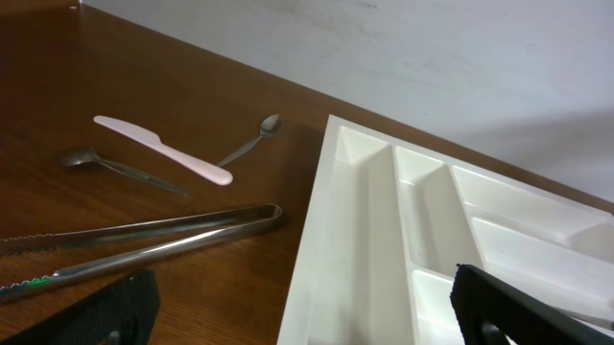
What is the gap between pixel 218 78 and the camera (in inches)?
20.73

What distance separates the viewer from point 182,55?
555 millimetres

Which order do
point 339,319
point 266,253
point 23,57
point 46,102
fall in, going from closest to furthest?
point 339,319 < point 266,253 < point 46,102 < point 23,57

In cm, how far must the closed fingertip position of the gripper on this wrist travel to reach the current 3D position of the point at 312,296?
12.3

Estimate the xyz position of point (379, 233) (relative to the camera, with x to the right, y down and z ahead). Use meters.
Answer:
(0.075, 0.064, 0.331)

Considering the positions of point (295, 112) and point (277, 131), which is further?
point (295, 112)

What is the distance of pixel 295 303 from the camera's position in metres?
0.198

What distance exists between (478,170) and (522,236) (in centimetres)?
10.8

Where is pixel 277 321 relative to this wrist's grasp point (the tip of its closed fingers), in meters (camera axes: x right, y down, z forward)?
(-0.023, 0.081, 0.144)

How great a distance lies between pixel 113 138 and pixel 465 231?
397 mm

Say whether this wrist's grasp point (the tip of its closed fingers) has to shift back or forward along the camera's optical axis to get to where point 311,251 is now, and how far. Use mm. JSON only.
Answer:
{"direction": "forward", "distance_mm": 145}

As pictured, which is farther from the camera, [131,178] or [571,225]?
[571,225]

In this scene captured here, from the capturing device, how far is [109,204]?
0.277m

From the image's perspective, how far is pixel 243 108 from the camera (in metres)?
0.473

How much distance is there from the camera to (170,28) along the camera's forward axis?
1.952ft

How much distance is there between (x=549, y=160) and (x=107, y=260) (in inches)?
28.05

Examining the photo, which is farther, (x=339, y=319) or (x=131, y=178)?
(x=131, y=178)

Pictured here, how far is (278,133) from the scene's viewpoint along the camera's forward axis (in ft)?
1.474

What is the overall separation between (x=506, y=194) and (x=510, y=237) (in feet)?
0.319

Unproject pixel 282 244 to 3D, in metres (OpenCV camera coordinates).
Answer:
(-0.025, 0.069, 0.298)

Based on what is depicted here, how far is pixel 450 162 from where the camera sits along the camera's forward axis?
42.3 centimetres

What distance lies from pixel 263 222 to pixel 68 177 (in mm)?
185

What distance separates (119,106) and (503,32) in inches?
22.46

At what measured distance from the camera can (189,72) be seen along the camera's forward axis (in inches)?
20.26

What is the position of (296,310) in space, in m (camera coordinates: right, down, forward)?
(-0.007, 0.087, 0.195)

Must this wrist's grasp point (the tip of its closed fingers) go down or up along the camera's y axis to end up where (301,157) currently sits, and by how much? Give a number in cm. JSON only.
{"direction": "up", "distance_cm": 5.4}

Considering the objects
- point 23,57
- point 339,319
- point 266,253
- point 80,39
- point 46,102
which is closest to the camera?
point 339,319
